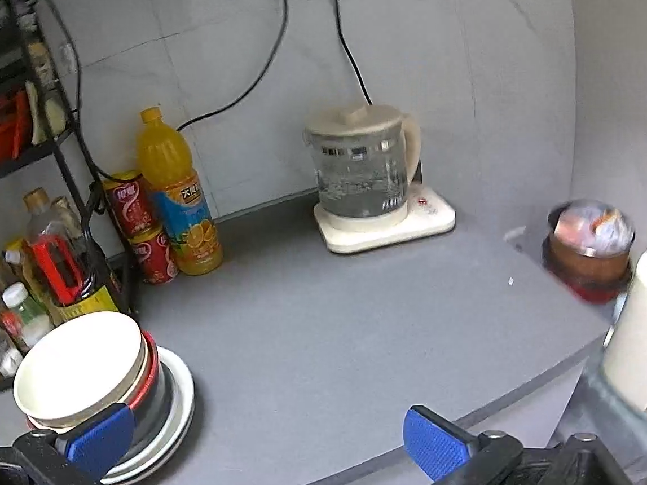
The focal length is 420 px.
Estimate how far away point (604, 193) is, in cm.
78.8
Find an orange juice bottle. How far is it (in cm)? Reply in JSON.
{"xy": [163, 151], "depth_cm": 55.9}
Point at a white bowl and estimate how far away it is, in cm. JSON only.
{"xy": [84, 365], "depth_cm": 40.7}
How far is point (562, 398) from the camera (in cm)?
43.0
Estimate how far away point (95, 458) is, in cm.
10.0
